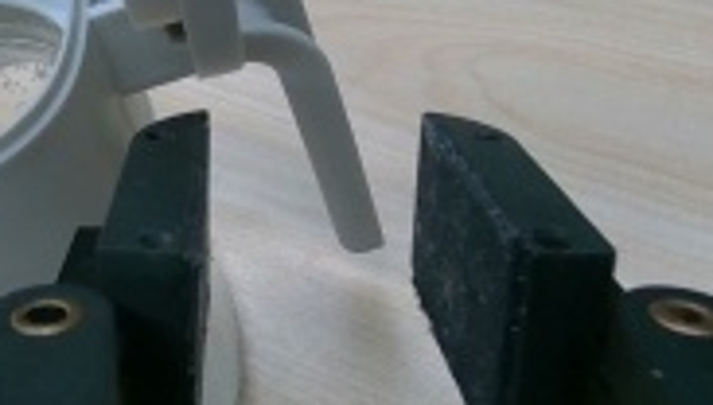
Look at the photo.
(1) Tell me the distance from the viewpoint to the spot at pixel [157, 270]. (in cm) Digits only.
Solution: 7.2
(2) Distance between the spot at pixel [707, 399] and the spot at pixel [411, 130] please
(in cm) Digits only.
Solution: 16.9
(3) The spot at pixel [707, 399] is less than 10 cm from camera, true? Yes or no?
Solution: yes
